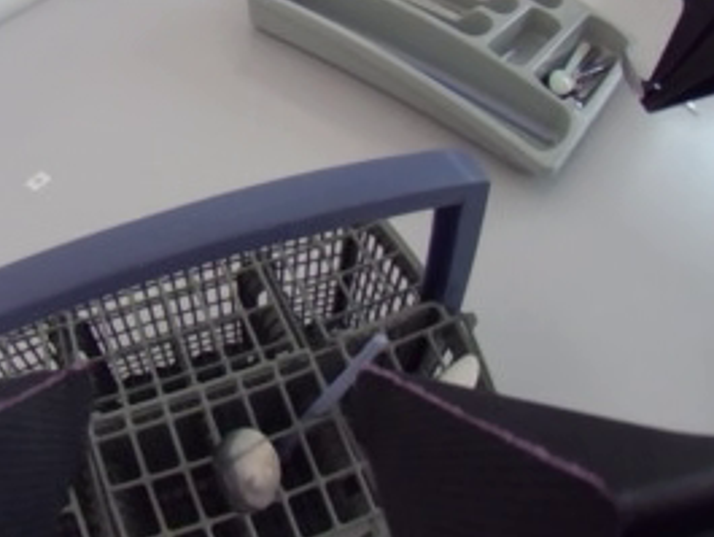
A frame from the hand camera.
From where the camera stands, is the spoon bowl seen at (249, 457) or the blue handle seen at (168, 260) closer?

It looks like the blue handle is nearer.

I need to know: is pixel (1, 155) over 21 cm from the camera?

Yes.

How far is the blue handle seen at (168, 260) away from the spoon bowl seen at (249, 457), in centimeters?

Somewhere around 8.4 cm.

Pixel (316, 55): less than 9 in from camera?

No.

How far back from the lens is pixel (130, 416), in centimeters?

About 22.0 cm from the camera.

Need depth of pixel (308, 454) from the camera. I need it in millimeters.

The depth is 220 mm.

